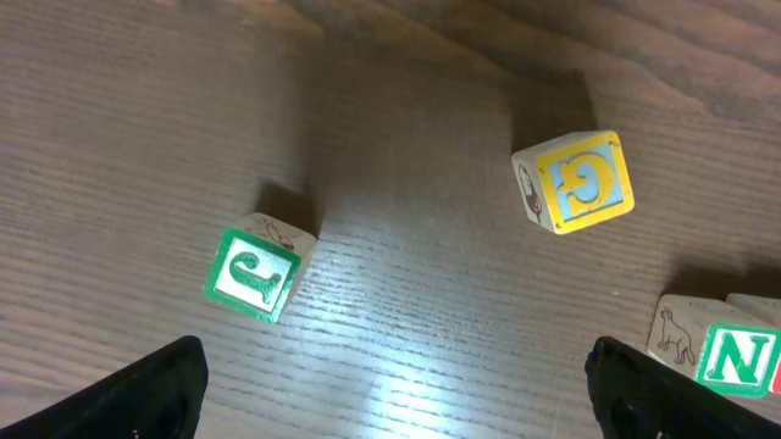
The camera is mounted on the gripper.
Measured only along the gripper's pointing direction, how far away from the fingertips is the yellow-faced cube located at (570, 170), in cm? 6.1
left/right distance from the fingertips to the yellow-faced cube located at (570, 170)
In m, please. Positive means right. +0.062
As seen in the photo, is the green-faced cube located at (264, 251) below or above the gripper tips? above
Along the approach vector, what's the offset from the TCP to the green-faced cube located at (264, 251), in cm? 5.3
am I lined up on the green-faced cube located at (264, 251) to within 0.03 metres nope
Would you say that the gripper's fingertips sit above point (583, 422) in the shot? yep
